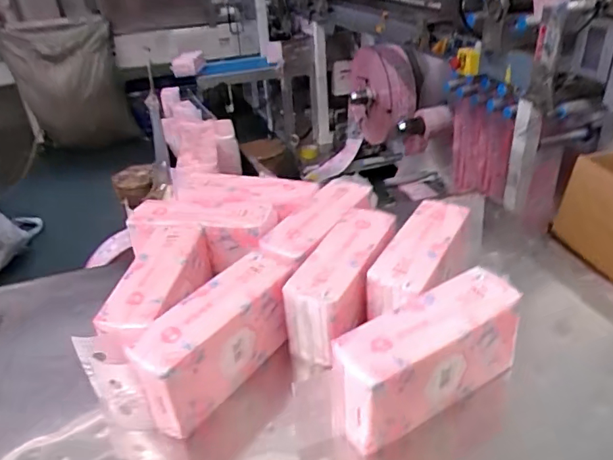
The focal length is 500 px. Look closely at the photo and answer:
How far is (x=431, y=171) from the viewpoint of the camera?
2495 millimetres

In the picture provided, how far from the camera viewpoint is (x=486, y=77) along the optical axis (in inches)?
62.25

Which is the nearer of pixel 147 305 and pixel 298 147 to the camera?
pixel 147 305

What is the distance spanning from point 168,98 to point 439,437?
1.963 m

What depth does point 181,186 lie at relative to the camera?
0.992m

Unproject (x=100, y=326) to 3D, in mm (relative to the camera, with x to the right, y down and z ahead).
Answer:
(-278, 131, 673)

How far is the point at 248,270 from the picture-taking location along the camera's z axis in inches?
29.49

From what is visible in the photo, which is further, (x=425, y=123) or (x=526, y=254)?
(x=425, y=123)

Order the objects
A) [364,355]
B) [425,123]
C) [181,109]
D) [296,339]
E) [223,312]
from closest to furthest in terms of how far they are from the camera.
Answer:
[364,355] < [223,312] < [296,339] < [181,109] < [425,123]

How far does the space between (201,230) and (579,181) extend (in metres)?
0.810

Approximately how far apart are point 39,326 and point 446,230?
717 mm

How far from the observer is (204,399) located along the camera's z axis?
26.26 inches

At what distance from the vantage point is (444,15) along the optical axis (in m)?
1.754

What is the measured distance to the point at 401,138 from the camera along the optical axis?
2.515 m

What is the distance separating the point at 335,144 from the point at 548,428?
237.4 cm

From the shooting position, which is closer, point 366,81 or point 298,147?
point 366,81

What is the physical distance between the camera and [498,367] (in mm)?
697

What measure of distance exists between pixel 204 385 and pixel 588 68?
4.030 ft

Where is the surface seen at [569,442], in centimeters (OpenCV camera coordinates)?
(36.6, 29.5, 69.3)

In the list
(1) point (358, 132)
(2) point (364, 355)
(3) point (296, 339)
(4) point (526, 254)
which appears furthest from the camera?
(1) point (358, 132)

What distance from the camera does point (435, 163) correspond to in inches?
96.66

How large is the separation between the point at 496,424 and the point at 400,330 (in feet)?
0.867

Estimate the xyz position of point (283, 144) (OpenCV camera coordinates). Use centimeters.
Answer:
(-13.4, -49.3, 286.6)
